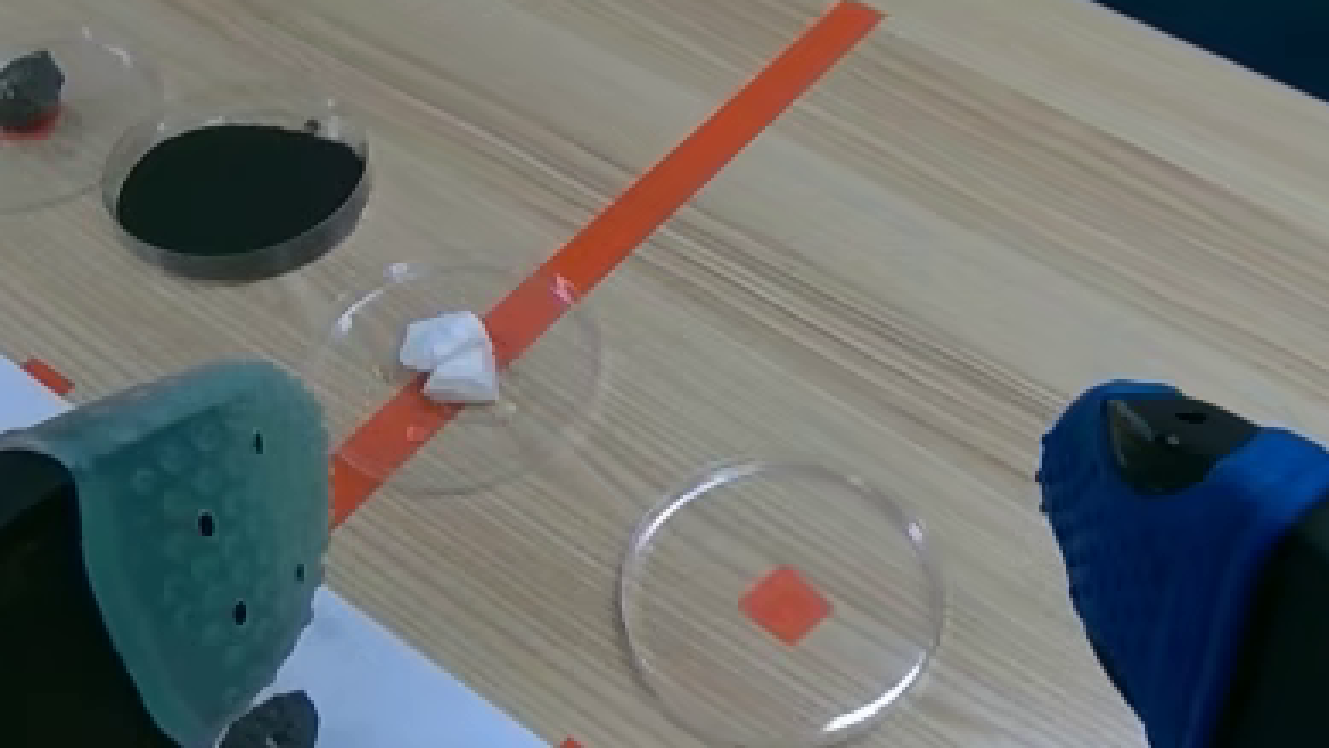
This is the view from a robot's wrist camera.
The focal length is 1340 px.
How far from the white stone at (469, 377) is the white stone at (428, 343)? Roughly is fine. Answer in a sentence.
The white stone at (428, 343) and the white stone at (469, 377) sit about 2 cm from each other.
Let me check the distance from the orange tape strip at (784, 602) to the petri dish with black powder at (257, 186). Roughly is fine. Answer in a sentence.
In the real scene, the orange tape strip at (784, 602) and the petri dish with black powder at (257, 186) are separated by 24 cm, point to point.
